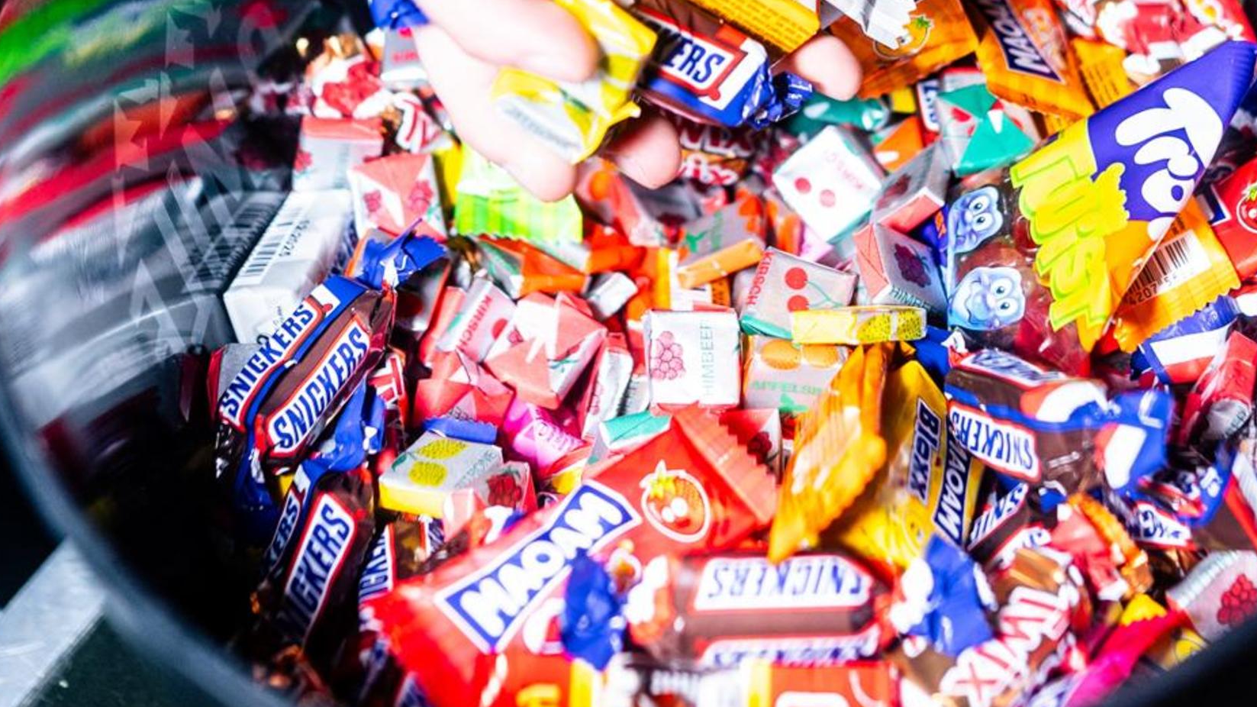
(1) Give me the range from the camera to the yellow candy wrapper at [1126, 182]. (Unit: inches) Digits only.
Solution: 18.8
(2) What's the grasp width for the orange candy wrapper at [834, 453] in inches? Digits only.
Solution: 0.6
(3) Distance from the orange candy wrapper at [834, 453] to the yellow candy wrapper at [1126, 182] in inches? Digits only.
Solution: 3.5
